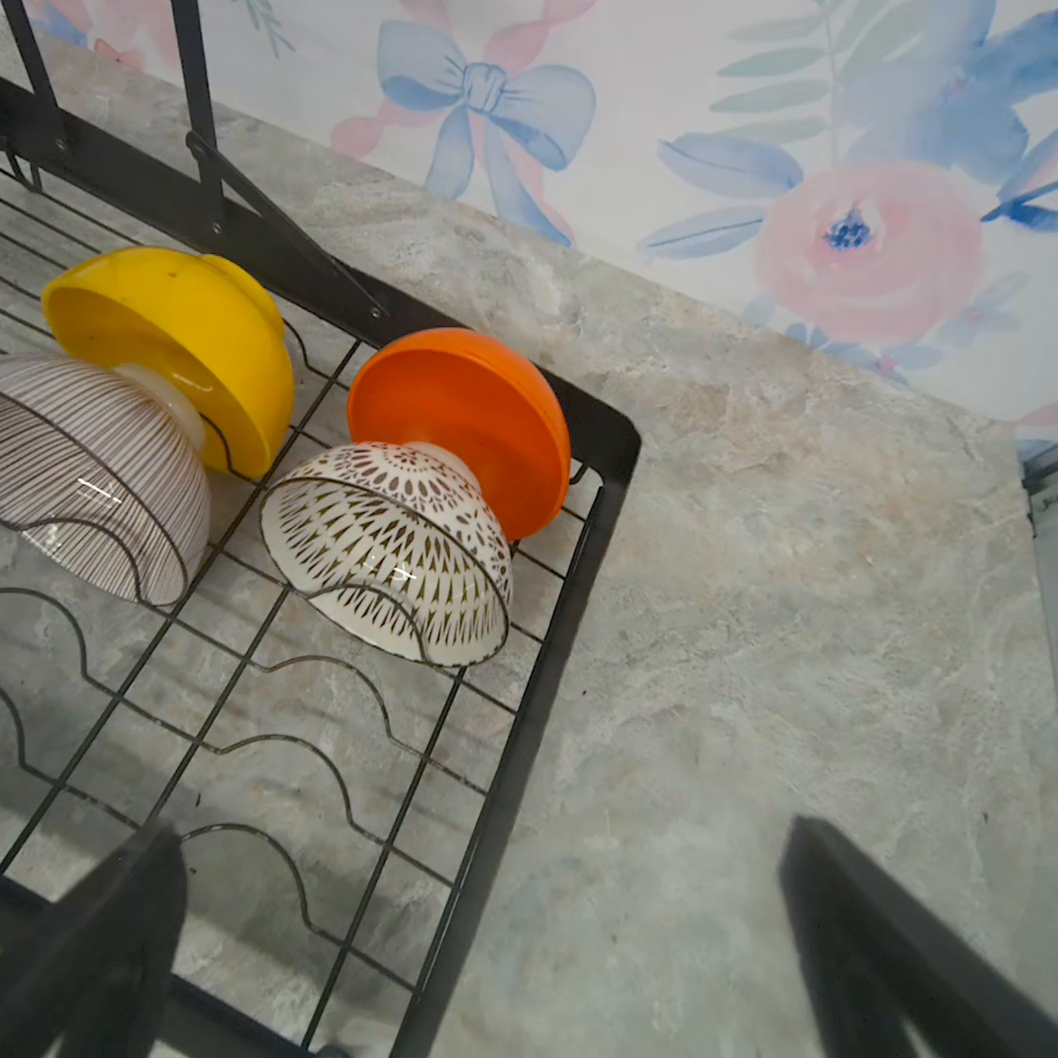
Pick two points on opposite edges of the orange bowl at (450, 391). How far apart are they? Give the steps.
True size ≈ 10.3 cm
Edge pixels: (373, 356), (568, 481)
Size in pixels = √((568 − 373)² + (481 − 356)²) = 232 px
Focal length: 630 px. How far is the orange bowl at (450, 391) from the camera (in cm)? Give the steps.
Distance = focal length × true size / size in pixels = 630 × 10.3 / 232 = 28.0 cm
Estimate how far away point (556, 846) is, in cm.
30.0
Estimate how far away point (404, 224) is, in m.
0.443
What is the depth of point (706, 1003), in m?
0.286
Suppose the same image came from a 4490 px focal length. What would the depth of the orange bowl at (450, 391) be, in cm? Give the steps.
Distance = focal length × true size / size in pixels = 4490 × 10.3 / 232 = 199.3 cm
